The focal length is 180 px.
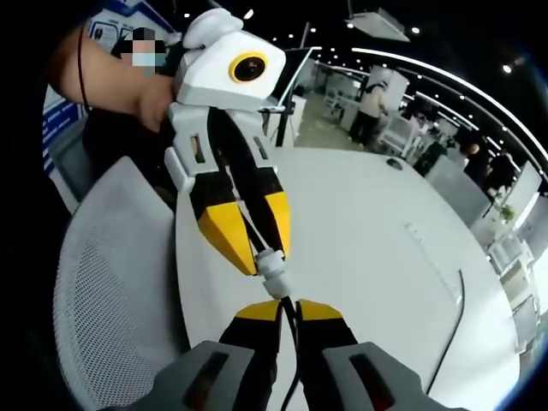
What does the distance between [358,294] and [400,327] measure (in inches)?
4.65

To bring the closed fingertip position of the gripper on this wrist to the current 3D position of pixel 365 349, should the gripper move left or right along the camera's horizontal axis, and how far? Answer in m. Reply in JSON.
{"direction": "right", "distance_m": 0.026}

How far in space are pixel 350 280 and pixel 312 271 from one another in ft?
0.246

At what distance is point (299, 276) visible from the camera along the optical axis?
0.290m

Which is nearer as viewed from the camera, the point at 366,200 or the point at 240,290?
the point at 240,290

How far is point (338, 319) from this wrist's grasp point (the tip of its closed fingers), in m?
0.059

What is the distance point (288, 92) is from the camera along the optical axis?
1.933 ft

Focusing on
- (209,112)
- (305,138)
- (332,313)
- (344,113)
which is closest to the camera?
(332,313)

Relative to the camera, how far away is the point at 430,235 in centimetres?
45.1

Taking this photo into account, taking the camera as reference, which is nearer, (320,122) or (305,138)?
(305,138)

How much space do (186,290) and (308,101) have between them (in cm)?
531.3

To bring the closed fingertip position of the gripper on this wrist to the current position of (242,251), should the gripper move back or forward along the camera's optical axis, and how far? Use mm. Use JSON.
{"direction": "back", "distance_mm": 25}

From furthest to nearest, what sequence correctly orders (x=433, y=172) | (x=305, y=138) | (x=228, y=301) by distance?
1. (x=305, y=138)
2. (x=433, y=172)
3. (x=228, y=301)

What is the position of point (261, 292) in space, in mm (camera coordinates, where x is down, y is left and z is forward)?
(123, 31, 259)

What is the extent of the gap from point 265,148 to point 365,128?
145.60 inches

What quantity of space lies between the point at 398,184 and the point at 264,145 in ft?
2.358

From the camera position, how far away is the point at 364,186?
0.556 meters

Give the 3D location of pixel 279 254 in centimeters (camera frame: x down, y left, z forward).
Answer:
(2.7, 0.1, 11.2)

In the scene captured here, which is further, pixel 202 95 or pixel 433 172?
pixel 433 172

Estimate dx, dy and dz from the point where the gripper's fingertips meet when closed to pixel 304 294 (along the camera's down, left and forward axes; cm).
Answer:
(7.0, -3.2, 14.2)

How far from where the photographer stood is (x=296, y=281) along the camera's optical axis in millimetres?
284

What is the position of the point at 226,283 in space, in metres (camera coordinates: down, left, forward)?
(0.111, 0.086, 0.257)

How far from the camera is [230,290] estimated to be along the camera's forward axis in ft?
0.822

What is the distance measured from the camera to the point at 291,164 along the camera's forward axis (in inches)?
21.62

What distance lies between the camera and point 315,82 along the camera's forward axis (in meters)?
4.240

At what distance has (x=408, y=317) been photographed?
0.814 feet

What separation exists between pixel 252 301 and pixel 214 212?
0.201 meters
